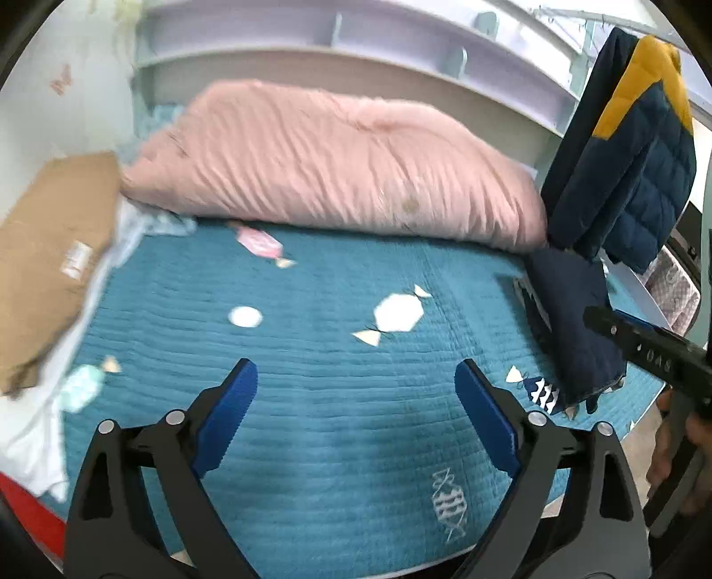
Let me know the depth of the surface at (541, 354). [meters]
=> 0.400
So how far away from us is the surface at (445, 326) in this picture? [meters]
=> 0.418
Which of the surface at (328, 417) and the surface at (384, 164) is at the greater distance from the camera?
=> surface at (384, 164)
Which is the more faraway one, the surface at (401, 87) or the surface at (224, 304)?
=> surface at (401, 87)
